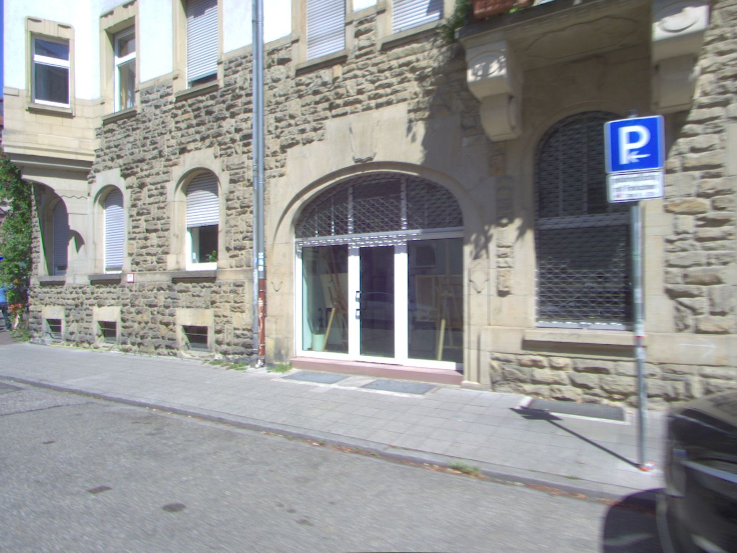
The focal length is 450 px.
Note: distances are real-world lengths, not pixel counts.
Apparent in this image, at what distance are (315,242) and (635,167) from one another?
19.0 ft

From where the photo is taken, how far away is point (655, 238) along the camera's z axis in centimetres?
529

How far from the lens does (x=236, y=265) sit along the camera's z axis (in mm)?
9124

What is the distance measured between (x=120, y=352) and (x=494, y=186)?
30.5 ft

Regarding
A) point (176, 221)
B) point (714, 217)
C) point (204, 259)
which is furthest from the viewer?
point (204, 259)

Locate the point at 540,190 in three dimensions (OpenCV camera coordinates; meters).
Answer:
(2.46, -1.18, 6.32)

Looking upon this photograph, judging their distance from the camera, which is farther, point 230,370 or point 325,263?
point 325,263

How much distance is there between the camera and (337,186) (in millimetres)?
8247

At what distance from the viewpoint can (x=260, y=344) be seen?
8.53 metres

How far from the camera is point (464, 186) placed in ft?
21.6

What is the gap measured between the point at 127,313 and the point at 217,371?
3941 millimetres

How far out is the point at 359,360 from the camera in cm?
795

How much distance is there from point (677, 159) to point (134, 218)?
423 inches

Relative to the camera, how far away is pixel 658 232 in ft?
17.3

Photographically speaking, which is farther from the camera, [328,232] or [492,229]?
[328,232]

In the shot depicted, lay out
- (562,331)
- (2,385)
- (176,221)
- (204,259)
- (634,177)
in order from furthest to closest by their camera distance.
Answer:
(204,259) > (176,221) > (2,385) > (562,331) > (634,177)

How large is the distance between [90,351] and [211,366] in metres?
4.31

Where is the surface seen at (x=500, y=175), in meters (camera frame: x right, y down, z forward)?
(1.87, -1.37, 6.29)

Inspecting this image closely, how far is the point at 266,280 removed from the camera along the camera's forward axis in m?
8.68

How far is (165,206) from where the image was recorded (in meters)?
10.3

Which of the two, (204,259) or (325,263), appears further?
(204,259)

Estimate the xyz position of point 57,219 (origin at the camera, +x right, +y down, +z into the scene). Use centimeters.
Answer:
(-861, -151, 1318)

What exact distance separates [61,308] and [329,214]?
878cm
